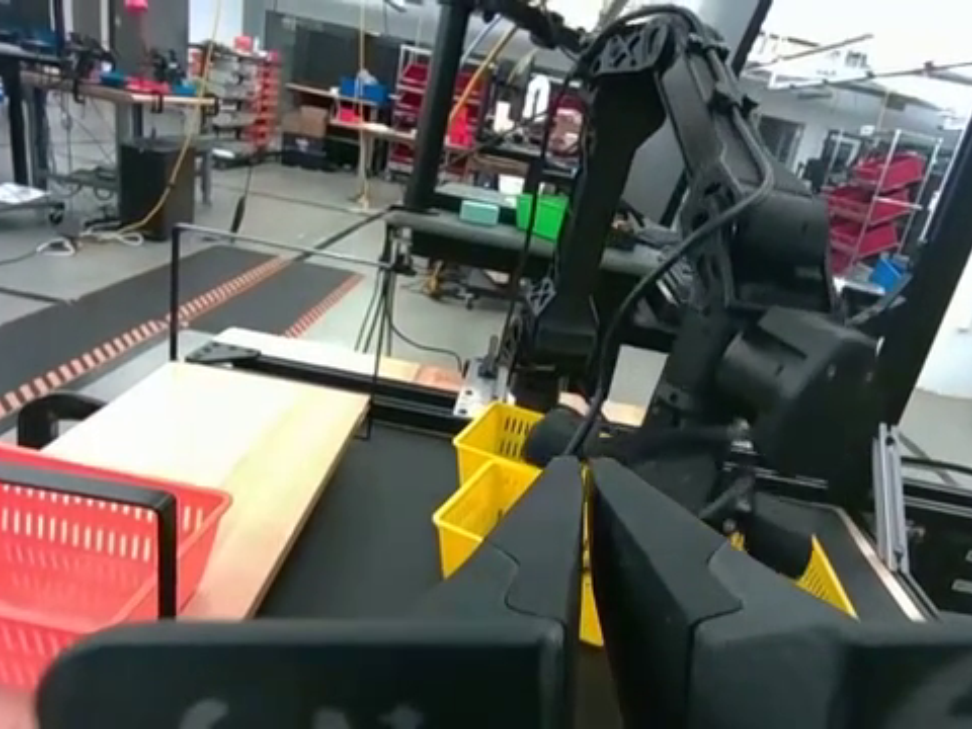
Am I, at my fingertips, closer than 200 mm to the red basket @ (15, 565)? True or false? false
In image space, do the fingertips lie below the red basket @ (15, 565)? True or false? false
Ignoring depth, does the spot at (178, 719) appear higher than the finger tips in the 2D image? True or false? false
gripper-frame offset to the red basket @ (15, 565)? left: 305 mm, down: 177 mm, forward: 215 mm
